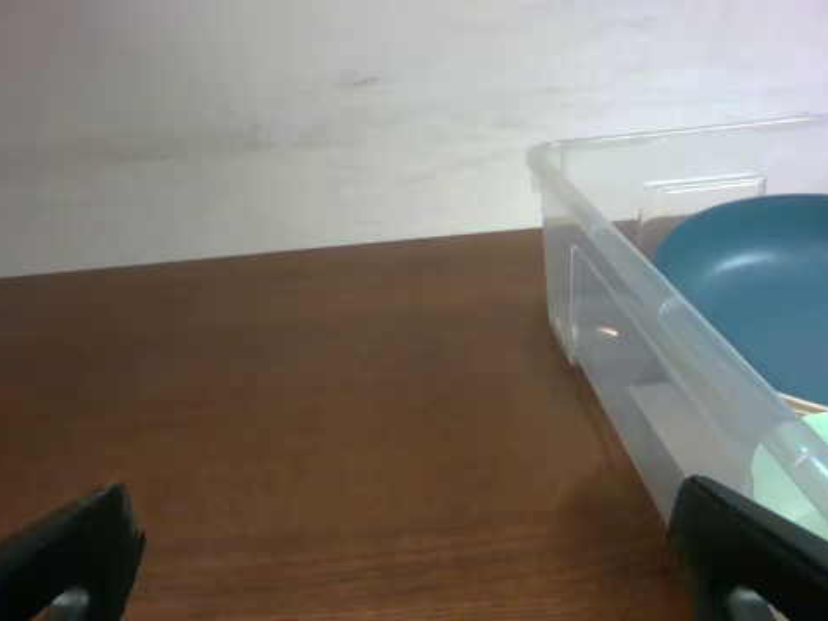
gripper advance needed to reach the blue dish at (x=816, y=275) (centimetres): 29
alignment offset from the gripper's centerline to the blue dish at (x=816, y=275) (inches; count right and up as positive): +11, -3
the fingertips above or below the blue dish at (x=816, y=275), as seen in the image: below
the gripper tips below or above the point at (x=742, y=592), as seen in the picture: above
